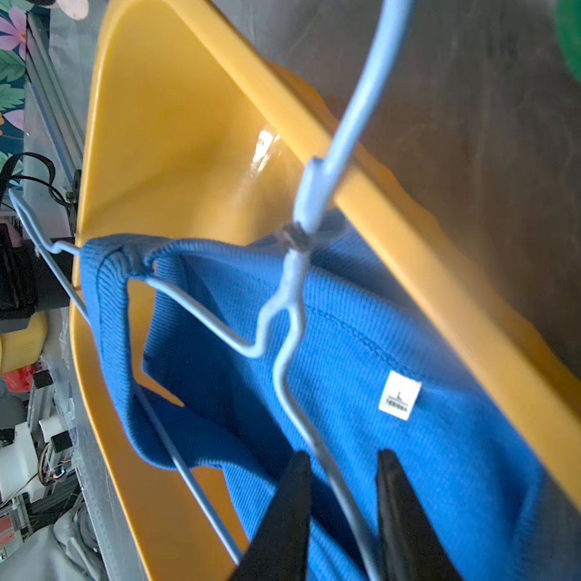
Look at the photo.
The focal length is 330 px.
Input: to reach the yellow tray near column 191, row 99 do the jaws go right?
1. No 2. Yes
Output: 1
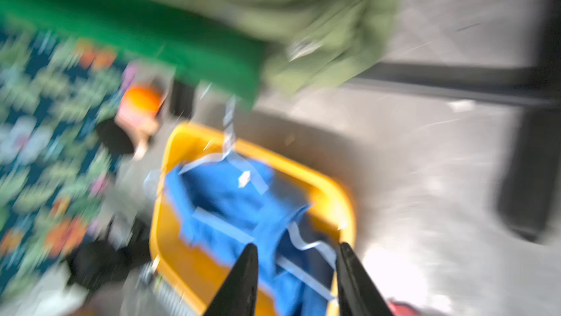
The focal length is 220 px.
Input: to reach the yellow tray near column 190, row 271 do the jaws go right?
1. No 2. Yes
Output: 1
